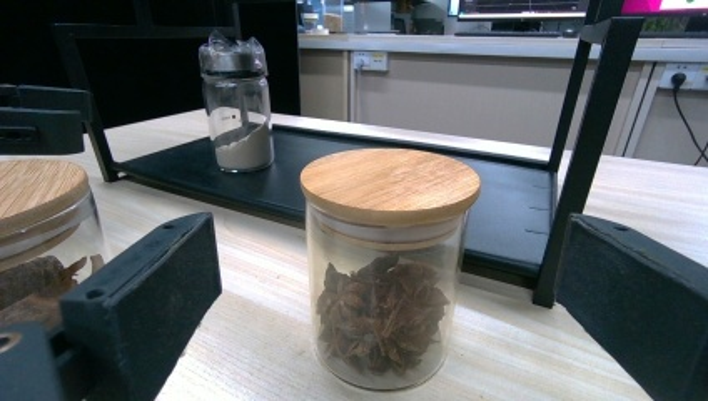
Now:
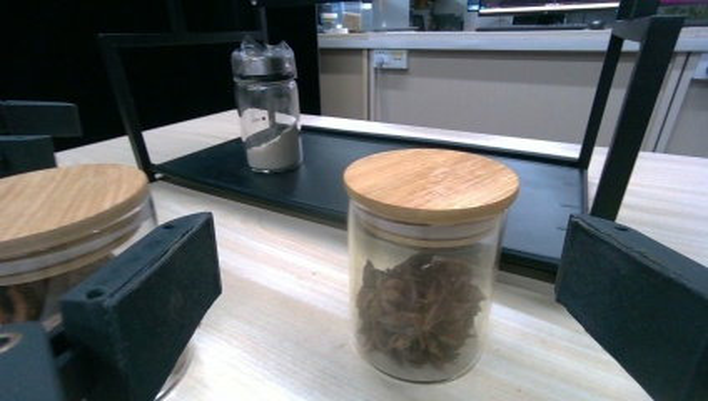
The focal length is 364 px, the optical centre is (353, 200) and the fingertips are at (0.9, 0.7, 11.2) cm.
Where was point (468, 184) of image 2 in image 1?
[428, 184]
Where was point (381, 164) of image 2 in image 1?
[340, 164]
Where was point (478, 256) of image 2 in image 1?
[441, 258]
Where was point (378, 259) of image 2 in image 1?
[340, 262]
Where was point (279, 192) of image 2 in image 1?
[248, 193]
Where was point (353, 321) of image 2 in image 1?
[314, 327]
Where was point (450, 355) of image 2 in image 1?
[411, 361]
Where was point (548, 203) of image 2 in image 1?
[517, 205]
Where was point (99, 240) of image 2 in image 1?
[27, 242]
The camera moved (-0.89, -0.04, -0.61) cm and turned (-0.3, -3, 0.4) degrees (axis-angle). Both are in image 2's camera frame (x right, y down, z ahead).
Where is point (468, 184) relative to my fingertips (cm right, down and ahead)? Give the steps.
In image 1: (428, 184)
Lens distortion: small
Without the rotation = (428, 184) rotated by (0.3, 3, -0.4) degrees = (448, 181)
Parallax in x = 448 − 468 = -20 px
Pixels from centre = 448 − 353 = 95 px
Depth = (focal length × move right − pixels from centre × move ahead) / parallax = (364 × (-0.89) − 95 × (-0.61)) / (-20) = (-323.96 − (-57.95)) / (-20) = -266.01 / (-20) = 13.3 cm
Right of the camera = (x − centre x) × depth / focal length = (468 − 353) × 13.3 / 364 = 4.2 cm
Down from the camera = (y − centre y) × depth / focal length = (184 − 200) × 13.3 / 364 = -0.6 cm
Offset = (right, down, depth) − fingertips = (4.2, -0.6, 13.3) − (0.9, 0.7, 11.2) = (3.3, -1.3, 2.1) cm
Between the fingers? no
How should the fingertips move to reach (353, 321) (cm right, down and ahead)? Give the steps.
In image 1: (314, 327)
Lens distortion: small
Without the rotation = (314, 327) rotated by (0.3, 3, -0.4) degrees = (334, 325)
Parallax in x = 334 − 353 = -19 px
Pixels from centre = 334 − 353 = -19 px
Depth = (focal length × move right − pixels from centre × move ahead) / parallax = (364 × (-0.89) − (-19) × (-0.61)) / (-19) = (-323.96 − 11.59) / (-19) = -335.55 / (-19) = 17.7 cm
Right of the camera = (x − centre x) × depth / focal length = (353 − 353) × 17.7 / 364 = 0.0 cm
Down from the camera = (y − centre y) × depth / focal length = (321 − 200) × 17.7 / 364 = 5.9 cm
Offset = (right, down, depth) − fingertips = (0.0, 5.9, 17.7) − (0.9, 0.7, 11.2) = (-0.9, 5.2, 6.5) cm
Between the fingers? no
